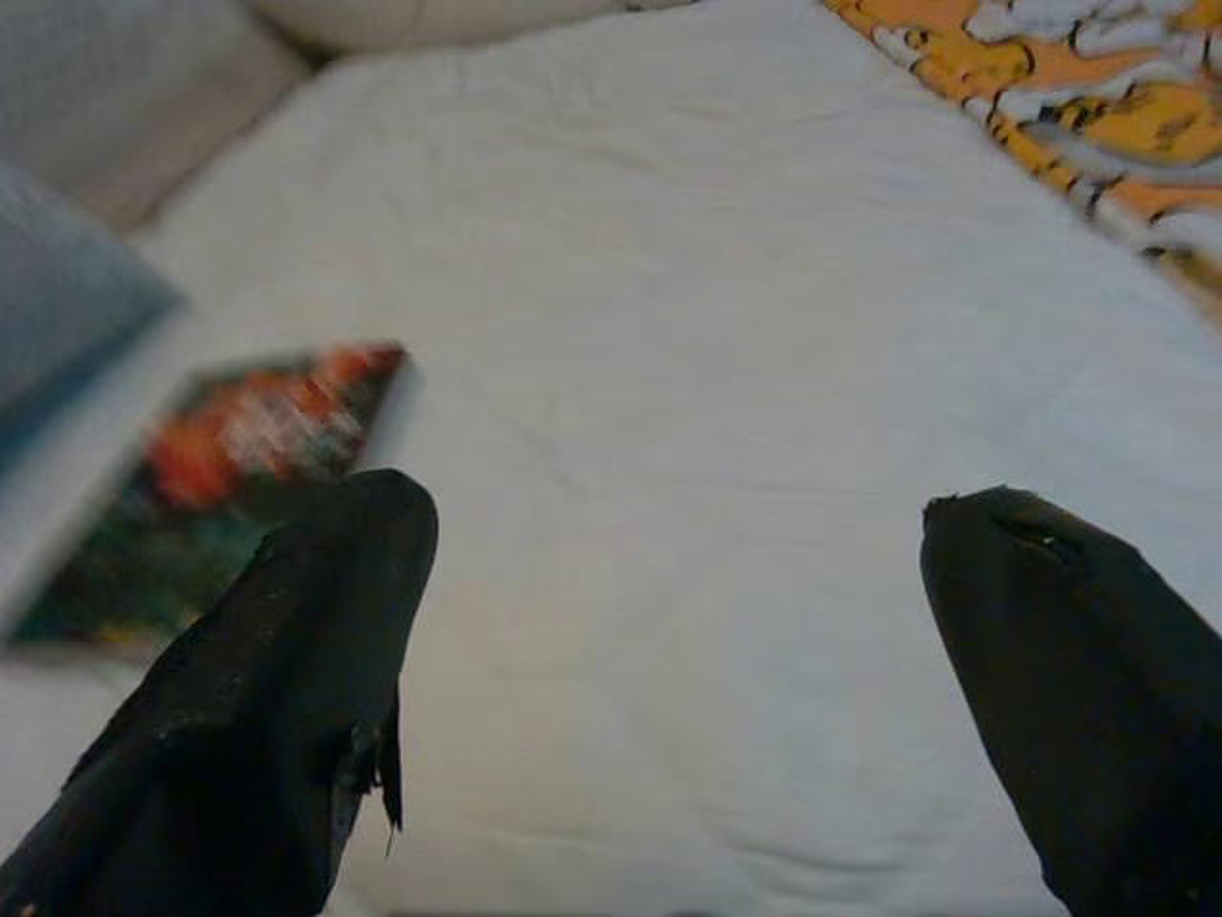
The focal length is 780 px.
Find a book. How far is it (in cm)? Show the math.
Pixel: (189, 490)
Edges: (47, 644), (356, 346)
Apparent size = sqrt((356 - 47)^2 + (644 - 346)^2) = 429 px
Actual size: about 21.5 cm
Distance = focal length * actual size / apparent size = 780 * 21.5 / 429 = 39.1 cm
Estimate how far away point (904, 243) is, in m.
0.50
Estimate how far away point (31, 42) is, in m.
0.72
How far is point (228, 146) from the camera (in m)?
0.89
